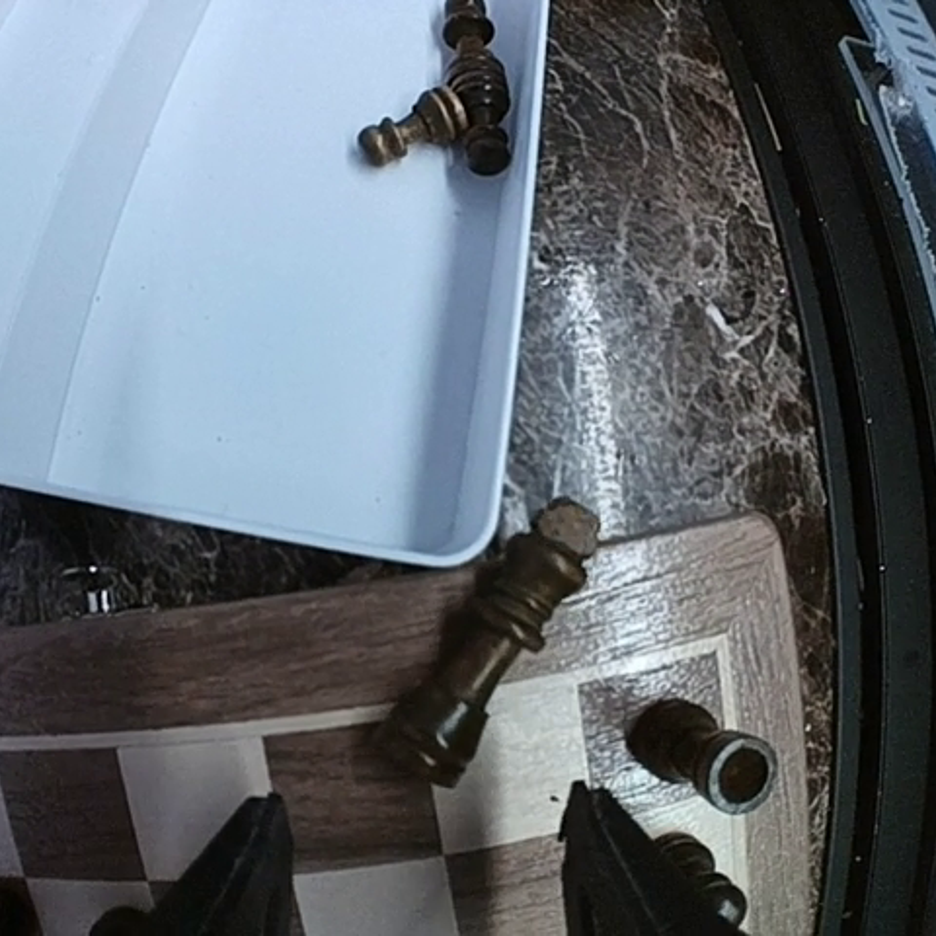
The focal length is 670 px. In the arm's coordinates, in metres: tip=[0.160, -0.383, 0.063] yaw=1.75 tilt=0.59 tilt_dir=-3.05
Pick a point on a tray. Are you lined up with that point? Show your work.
Tray: at (114, 273)
Spot straight below the gripper: (421, 787)
Offset right in the image ≈ -0.075 m
Offset up in the image ≈ 0.113 m
Image right, in the arm's axes = (cos(yaw), sin(yaw)) = (cos(1.75), sin(1.75)) = (-0.178, 0.984)
Image up, in the arm's axes = (-sin(yaw), cos(yaw)) = (-0.984, -0.178)
Move = offset right × image right + offset up × image up = -0.075 × (-0.178, 0.984) + 0.113 × (-0.984, -0.178) = (-0.098, -0.094) m
Target = tip + move = (0.160, -0.383) + (-0.098, -0.094) = (0.062, -0.477) m
Length of the move = √((-0.098)² + (-0.094)²) = 0.136 m
Lined up (within 0.02 m)? 0.136 ≥ 0.02, so no
